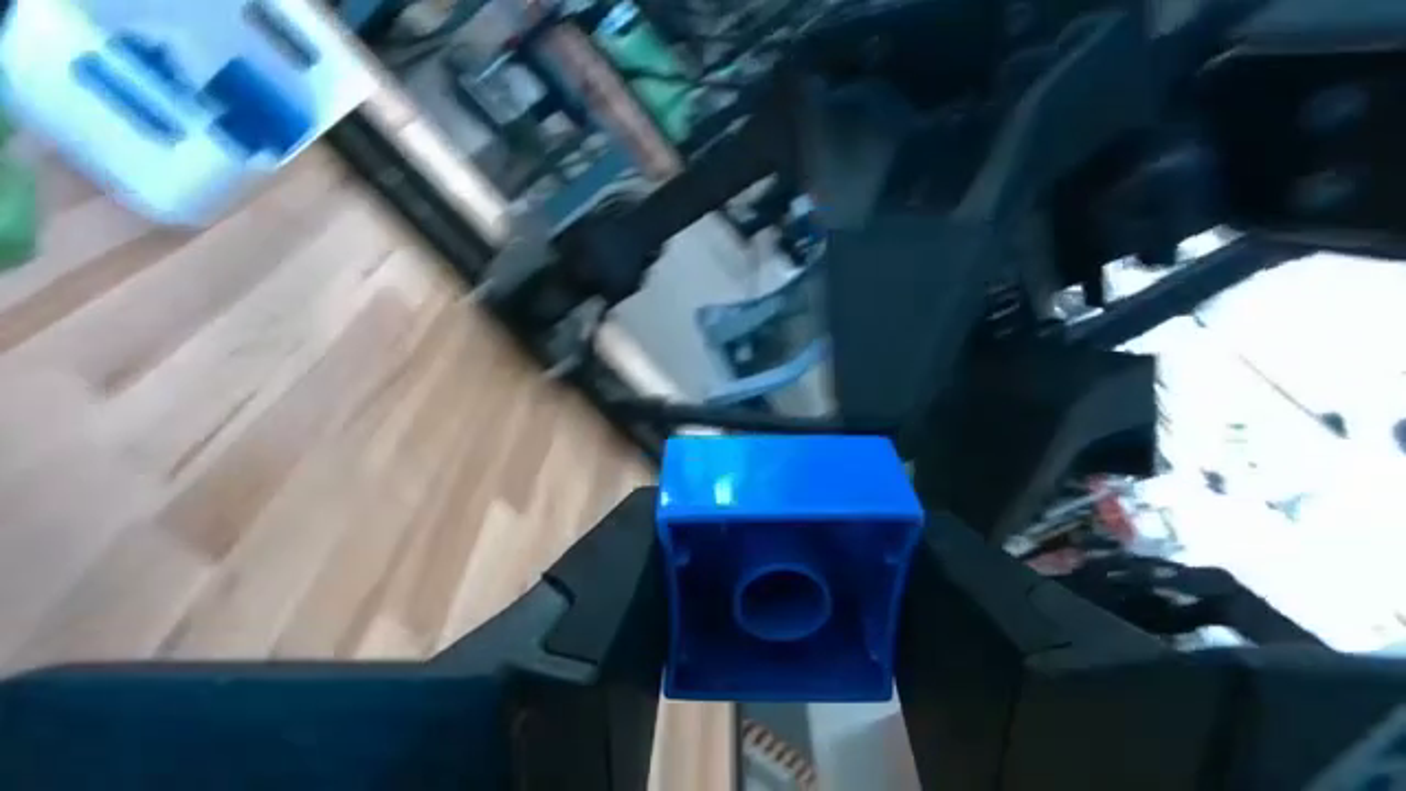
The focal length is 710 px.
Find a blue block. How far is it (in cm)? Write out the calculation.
Location: (785, 556)
Edges: (790, 436), (790, 699)
Size in the image = 699 − 436 = 263 px
True size ≈ 3.6 cm
Depth = focal length × true size / size in the image = 710 × 3.6 / 263 = 9.7 cm
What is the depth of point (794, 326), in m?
2.33
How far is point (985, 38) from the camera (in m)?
0.15
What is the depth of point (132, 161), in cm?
41.1
